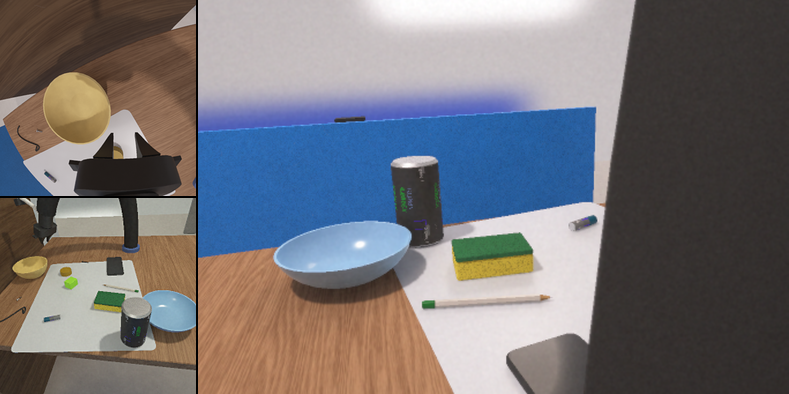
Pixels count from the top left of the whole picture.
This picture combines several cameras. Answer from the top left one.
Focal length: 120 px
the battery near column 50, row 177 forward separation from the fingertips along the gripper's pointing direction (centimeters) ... 1.4
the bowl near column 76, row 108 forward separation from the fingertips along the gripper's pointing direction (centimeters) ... 10.8
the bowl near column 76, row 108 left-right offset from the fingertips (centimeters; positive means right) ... -9.9
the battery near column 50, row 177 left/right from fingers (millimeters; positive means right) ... -236
